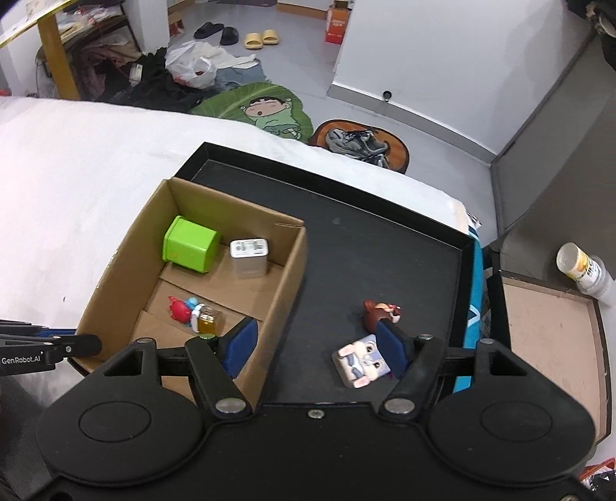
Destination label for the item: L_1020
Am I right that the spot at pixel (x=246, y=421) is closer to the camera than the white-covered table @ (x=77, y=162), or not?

yes

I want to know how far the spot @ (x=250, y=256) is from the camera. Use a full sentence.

The estimated depth of the spot @ (x=250, y=256) from the camera is 28.1cm.

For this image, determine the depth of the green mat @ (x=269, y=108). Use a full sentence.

Seen from the camera, the green mat @ (x=269, y=108) lies at a depth of 113.2cm.

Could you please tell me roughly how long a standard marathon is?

A standard marathon is about 42.2 kilometres long.

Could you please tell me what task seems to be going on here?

Sorting small toys

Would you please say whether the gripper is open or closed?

The gripper is open.

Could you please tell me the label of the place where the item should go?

L_1020

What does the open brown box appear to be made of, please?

Cardboard

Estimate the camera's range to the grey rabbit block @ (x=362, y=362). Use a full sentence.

As far as I can tell, the grey rabbit block @ (x=362, y=362) is 26.5cm from the camera.

